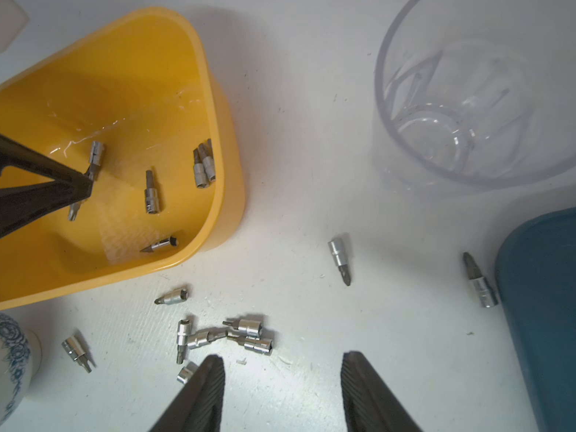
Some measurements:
### How much more forward travel do the fingers need to be level with the dark-blue board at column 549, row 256, in centimeters? Round it.
7 cm

### Say whether the arm needs to shift left or right to align with the dark-blue board.
Right

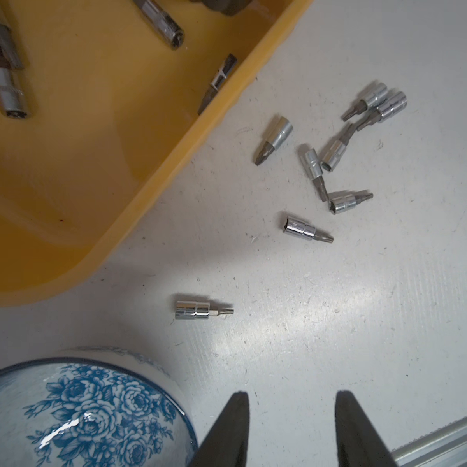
### How much more forward travel do the fingers need to be level with the blue-and-white patterned bowl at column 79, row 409, in centimeters? Round it.
4 cm

### Say whether the arm needs to shift left or right to align with the blue-and-white patterned bowl.
Left

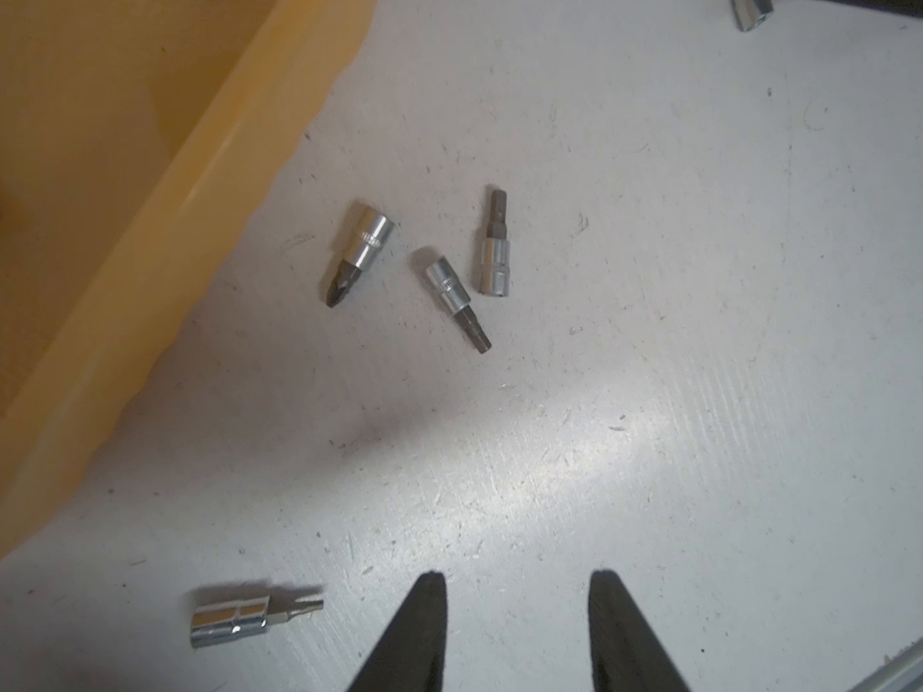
### How much more forward travel do the fingers need to be level with the yellow storage box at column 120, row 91, in centimeters? Round it.
8 cm

### Say whether the arm needs to shift left or right to align with the yellow storage box.
Left

